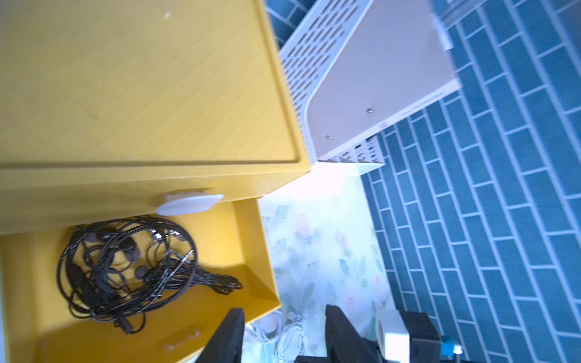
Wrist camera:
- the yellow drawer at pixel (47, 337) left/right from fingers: Left: 18 centimeters.
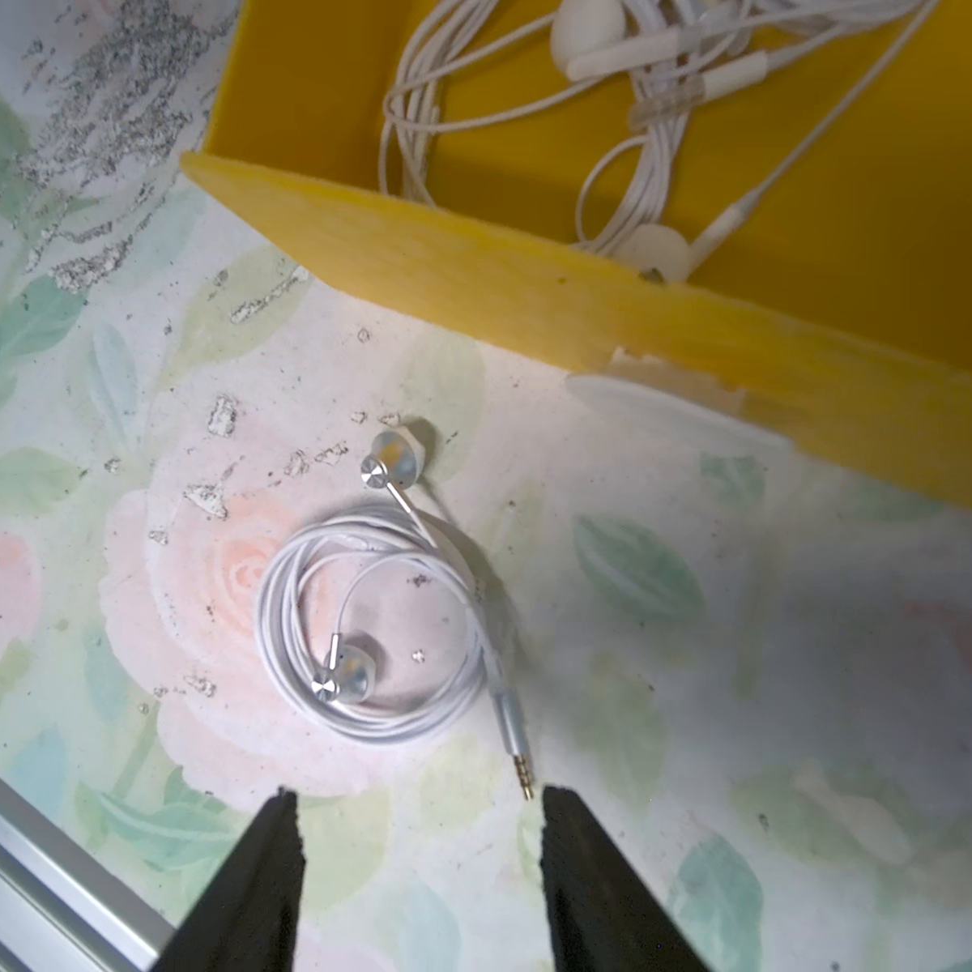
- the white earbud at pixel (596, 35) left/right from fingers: Right: 4 centimeters.
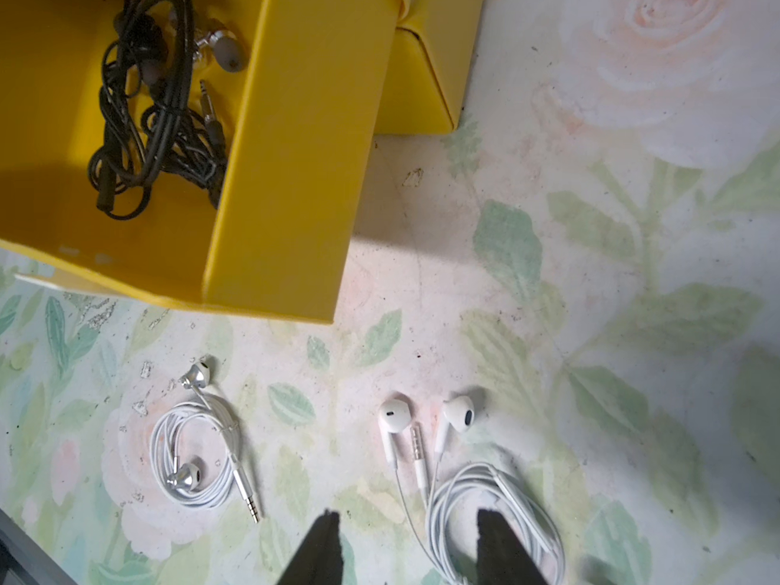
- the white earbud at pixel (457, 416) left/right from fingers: Right: 3 centimeters.
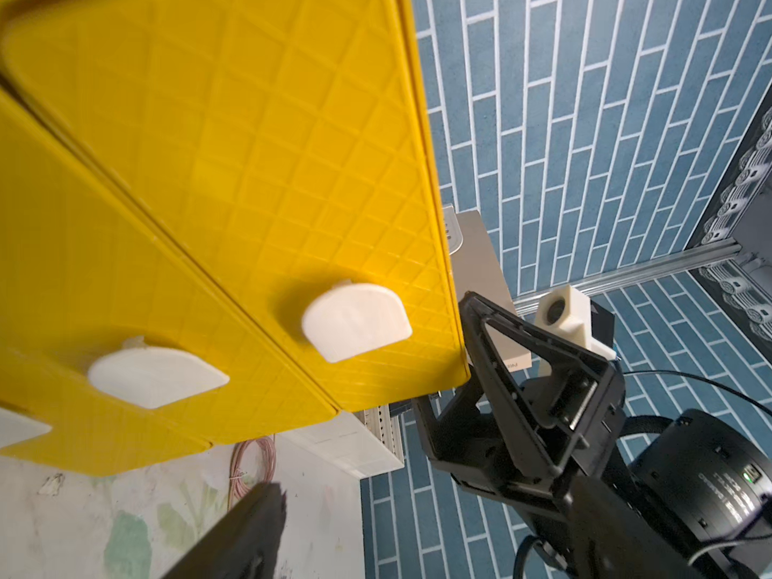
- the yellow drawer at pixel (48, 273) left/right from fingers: Left: 10 centimeters.
